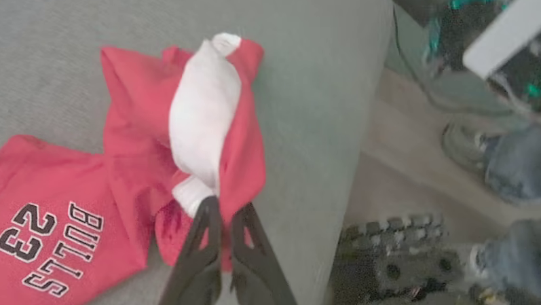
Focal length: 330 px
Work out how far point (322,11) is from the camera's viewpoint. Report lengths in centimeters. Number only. 46
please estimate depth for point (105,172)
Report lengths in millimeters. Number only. 231
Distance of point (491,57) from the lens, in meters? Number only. 0.21
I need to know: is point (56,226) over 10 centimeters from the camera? yep
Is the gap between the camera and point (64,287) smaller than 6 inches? nope
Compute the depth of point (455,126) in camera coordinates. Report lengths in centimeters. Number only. 102
